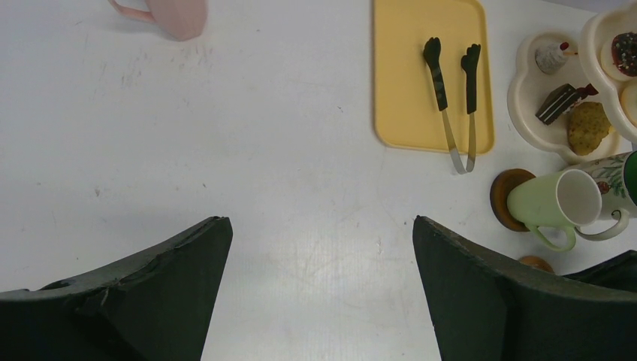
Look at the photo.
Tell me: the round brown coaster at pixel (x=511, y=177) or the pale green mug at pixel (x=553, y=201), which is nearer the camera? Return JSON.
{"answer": "pale green mug"}
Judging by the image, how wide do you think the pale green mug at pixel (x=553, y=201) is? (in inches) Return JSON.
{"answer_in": 4.6}
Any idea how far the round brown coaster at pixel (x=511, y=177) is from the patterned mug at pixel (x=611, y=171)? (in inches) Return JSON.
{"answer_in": 5.3}
